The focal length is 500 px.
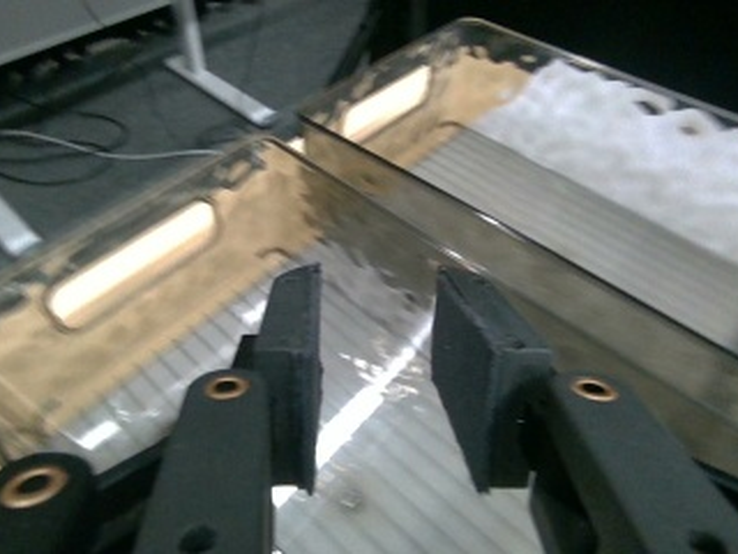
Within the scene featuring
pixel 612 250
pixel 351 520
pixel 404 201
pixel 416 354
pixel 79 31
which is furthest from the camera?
pixel 79 31

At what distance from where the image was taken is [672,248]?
30.3cm

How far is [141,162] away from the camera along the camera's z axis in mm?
1263

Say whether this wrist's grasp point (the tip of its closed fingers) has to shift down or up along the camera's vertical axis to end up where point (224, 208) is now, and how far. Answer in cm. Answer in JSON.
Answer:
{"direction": "up", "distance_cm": 4.1}

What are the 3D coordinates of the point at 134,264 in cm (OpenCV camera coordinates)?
(-10.3, -0.6, 21.4)

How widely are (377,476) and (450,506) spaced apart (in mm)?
31

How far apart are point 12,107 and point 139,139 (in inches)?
16.88

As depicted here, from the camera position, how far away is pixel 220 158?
220mm

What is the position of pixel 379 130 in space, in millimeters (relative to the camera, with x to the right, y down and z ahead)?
(6, -91, 313)

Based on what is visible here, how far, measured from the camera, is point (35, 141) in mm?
1290

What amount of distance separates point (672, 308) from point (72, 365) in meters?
0.300

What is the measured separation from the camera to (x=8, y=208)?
111.9 cm

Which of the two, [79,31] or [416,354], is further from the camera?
[79,31]

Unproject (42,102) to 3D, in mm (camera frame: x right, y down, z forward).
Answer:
(-957, -511, 1395)

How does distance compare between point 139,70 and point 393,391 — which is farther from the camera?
point 139,70

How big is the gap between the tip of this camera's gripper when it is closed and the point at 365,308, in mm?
145

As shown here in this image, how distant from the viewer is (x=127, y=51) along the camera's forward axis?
1575mm

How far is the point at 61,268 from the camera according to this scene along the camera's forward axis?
184 mm

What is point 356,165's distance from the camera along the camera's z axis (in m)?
0.229

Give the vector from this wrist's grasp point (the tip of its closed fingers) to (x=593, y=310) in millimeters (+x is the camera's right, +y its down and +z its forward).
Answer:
(78, 4, 69)

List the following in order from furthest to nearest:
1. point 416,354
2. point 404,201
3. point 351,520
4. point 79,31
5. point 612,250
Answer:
point 79,31 → point 612,250 → point 416,354 → point 404,201 → point 351,520

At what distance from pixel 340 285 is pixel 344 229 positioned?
3.0 centimetres

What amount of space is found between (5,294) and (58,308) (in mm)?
24

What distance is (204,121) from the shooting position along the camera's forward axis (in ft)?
4.537

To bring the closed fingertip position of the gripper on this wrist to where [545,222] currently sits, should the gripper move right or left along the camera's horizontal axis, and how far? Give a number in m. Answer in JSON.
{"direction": "right", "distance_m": 0.105}

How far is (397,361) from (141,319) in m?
0.124
